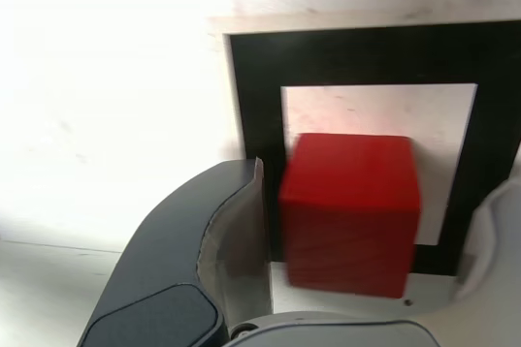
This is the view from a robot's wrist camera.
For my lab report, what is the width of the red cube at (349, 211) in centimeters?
Roughly 3.9 cm
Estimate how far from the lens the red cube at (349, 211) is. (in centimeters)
Roughly 10.9 cm
